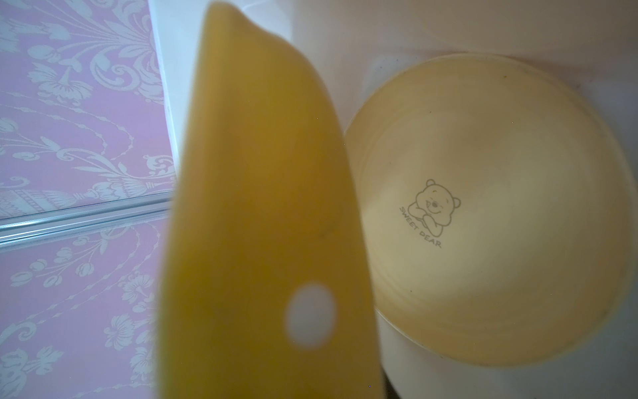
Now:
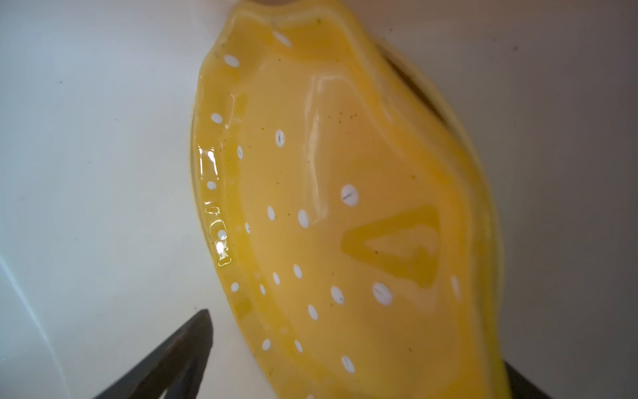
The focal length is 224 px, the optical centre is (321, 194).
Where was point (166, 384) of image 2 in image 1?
on the gripper
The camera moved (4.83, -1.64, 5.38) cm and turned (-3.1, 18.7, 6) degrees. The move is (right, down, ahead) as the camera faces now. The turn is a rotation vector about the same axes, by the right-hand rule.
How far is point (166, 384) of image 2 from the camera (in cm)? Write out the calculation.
Same point in image 1: it moves with the camera, so can't triangulate
Estimated depth ≈ 6.9 cm
